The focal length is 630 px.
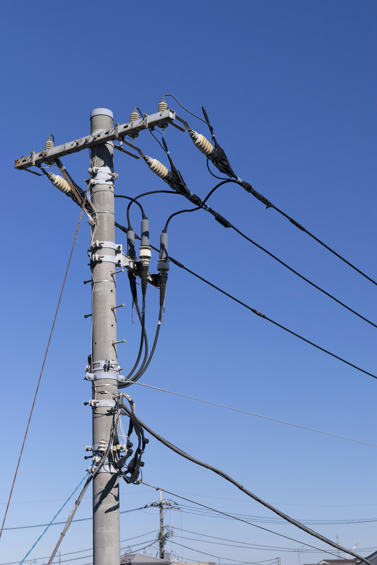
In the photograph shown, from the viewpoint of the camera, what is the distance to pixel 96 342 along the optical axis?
8258mm

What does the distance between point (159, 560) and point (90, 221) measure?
35.8m

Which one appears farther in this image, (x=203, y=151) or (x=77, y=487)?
(x=203, y=151)

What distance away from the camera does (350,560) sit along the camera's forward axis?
1020cm

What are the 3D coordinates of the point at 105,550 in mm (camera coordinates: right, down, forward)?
(-990, 3180, 7465)

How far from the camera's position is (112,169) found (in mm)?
9070

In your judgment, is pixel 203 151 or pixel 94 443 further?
pixel 203 151

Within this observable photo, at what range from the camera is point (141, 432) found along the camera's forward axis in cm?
813

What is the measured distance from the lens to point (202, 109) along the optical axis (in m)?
9.55

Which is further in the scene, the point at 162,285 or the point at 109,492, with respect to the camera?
the point at 162,285

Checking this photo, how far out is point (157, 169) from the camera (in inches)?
373

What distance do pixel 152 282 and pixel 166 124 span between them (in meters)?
2.30

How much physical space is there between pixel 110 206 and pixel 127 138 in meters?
1.06

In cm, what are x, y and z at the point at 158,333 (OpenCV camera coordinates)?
(-44, 74, 905)

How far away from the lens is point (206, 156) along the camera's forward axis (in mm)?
9602

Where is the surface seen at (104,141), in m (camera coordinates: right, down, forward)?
(-1.20, -2.02, 9.00)

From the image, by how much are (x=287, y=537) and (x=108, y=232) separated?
558 centimetres

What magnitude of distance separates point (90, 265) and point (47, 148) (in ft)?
7.39

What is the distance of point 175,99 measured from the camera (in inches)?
361

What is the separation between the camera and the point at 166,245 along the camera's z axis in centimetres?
921

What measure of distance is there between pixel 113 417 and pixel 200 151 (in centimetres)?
412
